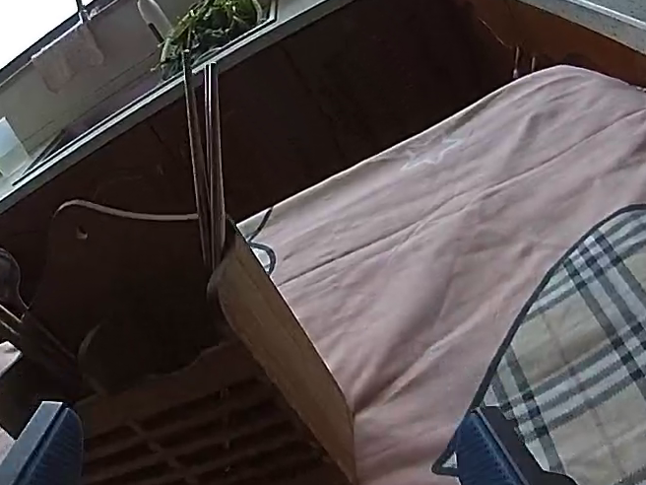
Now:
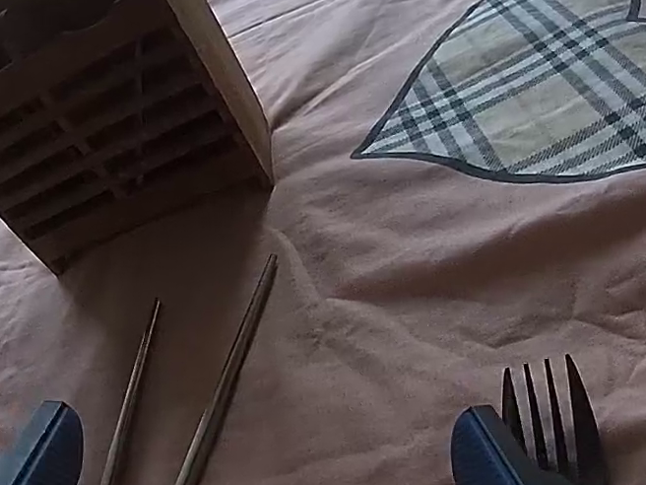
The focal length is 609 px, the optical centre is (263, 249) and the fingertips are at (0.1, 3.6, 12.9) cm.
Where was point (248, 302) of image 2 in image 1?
out of view
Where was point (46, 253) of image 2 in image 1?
out of view
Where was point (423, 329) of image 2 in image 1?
out of view
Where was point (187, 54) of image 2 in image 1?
[272, 397]
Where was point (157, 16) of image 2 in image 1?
[242, 370]
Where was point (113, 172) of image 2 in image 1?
[203, 481]
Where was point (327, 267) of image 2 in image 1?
out of view
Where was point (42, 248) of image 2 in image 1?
out of view
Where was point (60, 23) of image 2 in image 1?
[138, 326]
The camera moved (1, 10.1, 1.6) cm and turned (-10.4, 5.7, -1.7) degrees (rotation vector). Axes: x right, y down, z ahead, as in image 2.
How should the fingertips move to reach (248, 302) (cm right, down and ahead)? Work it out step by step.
In image 1: out of view, so can't triangulate
Estimated depth ~ 24.4 cm
Right of the camera = (x - centre x) * depth / focal length = (248 - 263) * 24.4 / 609 = -0.6 cm
Down from the camera = (y - centre y) * depth / focal length = (302 - 249) * 24.4 / 609 = 2.1 cm
From the fingertips = (right, down, depth) - fingertips = (-0.6, 2.1, 24.4) - (0.1, 3.6, 12.9) = (-0.7, -1.5, 11.5) cm
Would the fingertips close on that exact spot? no
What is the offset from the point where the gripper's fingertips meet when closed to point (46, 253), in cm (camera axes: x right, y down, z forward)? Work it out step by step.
In image 1: out of view, so can't triangulate
Estimated depth ~ 32.6 cm
Right of the camera ~ -12.1 cm
Down from the camera ~ 0.2 cm
From the fingertips = (right, down, depth) - fingertips = (-12.1, 0.2, 32.6) - (0.1, 3.6, 12.9) = (-12.2, -3.4, 19.7) cm
Would the fingertips close on that exact spot? no
